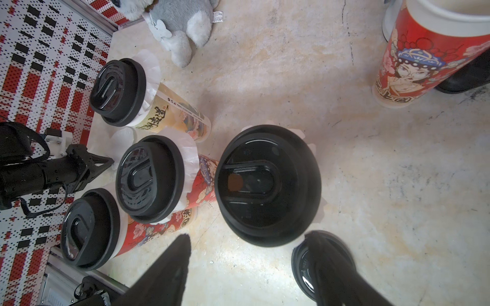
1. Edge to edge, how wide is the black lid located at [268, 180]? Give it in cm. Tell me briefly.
Just about 7.8 centimetres.
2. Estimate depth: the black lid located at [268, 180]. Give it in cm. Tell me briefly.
Roughly 12.9 centimetres.
